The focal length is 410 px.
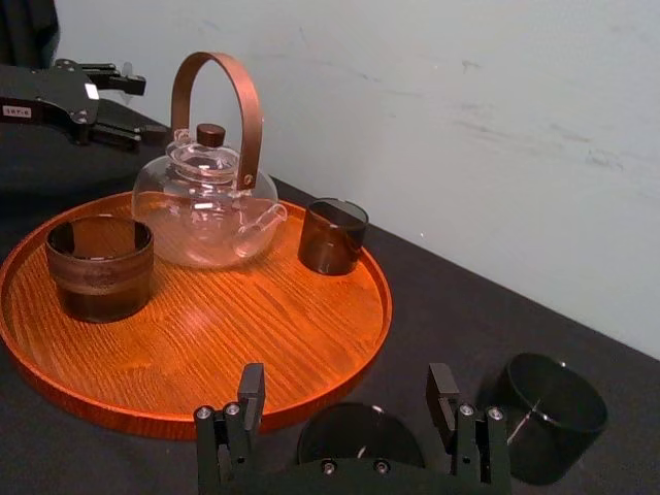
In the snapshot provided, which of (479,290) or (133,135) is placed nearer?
(133,135)

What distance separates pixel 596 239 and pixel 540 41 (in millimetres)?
213

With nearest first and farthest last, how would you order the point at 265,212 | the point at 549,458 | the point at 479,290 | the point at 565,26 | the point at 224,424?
the point at 224,424
the point at 549,458
the point at 265,212
the point at 565,26
the point at 479,290

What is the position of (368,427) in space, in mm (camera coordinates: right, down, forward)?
(21, 98, 228)

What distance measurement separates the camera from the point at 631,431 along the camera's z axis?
1.077 feet

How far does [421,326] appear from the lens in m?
0.39

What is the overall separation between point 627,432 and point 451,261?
250mm

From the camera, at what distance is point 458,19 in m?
0.44

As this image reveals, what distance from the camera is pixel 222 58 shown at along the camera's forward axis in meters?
0.33

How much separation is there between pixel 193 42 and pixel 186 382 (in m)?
0.59

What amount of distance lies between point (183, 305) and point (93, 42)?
738mm

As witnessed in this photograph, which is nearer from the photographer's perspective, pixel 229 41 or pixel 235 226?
pixel 235 226

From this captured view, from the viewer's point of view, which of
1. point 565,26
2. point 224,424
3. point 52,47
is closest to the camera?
point 224,424

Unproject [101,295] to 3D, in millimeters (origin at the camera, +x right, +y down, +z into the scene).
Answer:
(-164, 30, 287)

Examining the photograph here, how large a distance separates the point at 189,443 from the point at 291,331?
0.405ft

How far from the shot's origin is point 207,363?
0.30 m

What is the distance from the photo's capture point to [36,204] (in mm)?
432

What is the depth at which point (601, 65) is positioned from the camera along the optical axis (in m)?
0.38

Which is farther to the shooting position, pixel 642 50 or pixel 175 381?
pixel 642 50

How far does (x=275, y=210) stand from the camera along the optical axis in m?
0.35

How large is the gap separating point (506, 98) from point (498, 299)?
222mm

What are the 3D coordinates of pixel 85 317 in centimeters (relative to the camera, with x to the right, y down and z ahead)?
(-18.3, 4.7, 29.8)

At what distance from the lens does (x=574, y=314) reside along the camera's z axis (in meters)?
0.47
